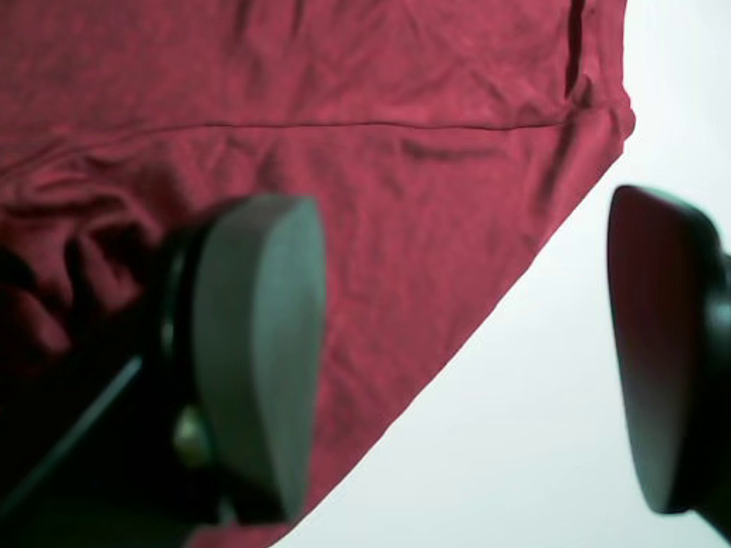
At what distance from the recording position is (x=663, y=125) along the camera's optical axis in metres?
0.430

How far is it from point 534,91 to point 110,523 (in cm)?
32.2

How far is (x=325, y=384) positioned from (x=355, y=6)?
0.483 feet

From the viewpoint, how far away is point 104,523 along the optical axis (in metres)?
0.075

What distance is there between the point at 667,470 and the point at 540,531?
0.946ft

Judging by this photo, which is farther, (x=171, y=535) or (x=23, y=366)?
(x=23, y=366)

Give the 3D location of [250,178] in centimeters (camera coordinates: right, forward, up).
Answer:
(-3.8, 27.7, 3.3)

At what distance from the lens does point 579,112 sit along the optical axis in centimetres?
37.7

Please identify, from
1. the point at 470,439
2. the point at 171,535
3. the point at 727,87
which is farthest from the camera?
the point at 727,87

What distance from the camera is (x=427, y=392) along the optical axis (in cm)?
31.8

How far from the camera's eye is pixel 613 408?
39.4 centimetres

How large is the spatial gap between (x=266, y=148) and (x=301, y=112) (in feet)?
0.071

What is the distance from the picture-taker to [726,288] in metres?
0.080

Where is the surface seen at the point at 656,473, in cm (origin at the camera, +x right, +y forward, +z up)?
(3.6, 9.2, -2.5)

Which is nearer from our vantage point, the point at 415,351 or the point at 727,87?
the point at 415,351

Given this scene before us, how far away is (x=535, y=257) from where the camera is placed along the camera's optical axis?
0.357 metres

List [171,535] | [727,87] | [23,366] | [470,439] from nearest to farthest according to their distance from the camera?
[171,535], [23,366], [470,439], [727,87]

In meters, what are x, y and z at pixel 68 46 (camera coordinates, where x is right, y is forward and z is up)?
(-0.088, 0.247, 0.069)

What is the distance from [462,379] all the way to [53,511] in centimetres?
27.0

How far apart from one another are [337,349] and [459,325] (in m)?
0.062

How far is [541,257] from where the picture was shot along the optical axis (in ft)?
1.187

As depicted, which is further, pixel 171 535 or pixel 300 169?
pixel 300 169

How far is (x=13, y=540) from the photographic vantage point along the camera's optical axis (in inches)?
2.53
